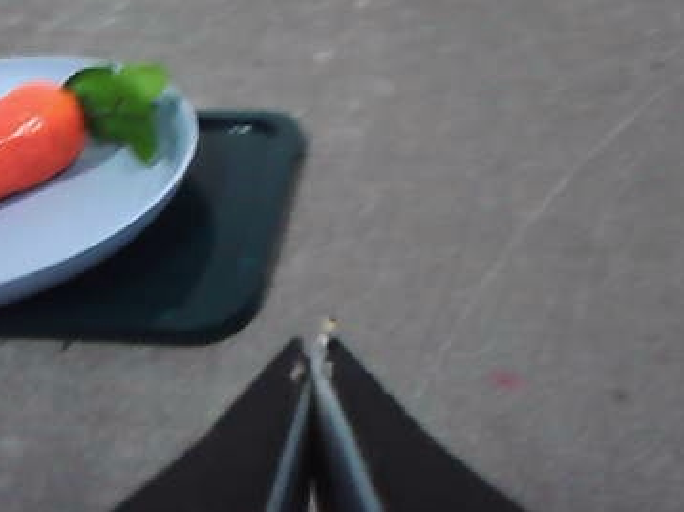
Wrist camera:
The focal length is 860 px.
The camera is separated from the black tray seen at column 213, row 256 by 34.8 cm.
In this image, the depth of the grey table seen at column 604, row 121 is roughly 43.2 cm.
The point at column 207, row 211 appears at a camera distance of 37.4 cm.
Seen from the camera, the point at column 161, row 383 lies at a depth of 30.5 cm.
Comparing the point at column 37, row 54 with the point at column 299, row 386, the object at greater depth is the point at column 37, row 54.
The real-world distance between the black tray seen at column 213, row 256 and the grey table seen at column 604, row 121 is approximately 21.2 cm.
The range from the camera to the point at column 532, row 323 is 32.2 cm.
